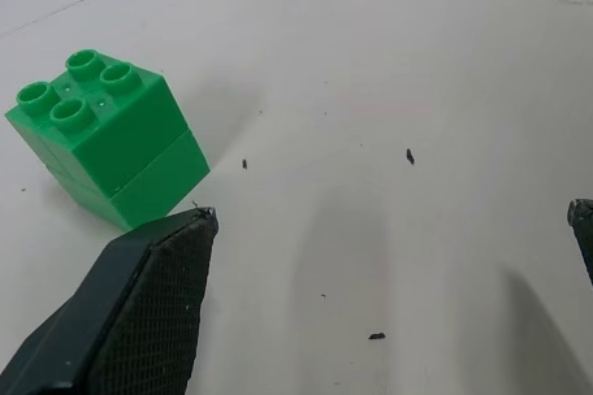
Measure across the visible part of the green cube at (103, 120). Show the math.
Real span: about 4.5 cm
Opposite edges: (64, 72), (172, 205)
Apparent span = sqrt((172 - 64)^2 + (205 - 72)^2) = 171 px
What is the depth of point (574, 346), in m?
0.111
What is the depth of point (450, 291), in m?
0.124
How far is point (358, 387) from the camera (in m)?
0.111
